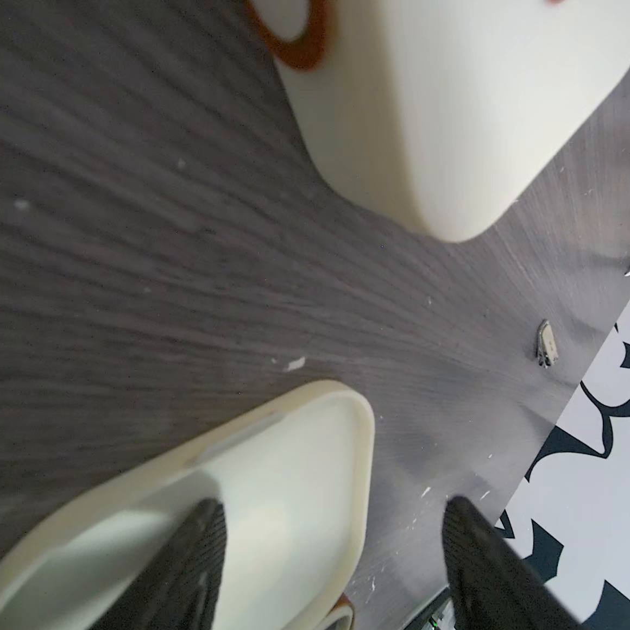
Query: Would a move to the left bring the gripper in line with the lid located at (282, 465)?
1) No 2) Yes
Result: 2
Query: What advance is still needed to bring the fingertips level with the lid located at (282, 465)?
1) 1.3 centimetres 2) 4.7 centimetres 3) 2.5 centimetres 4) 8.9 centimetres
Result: 1
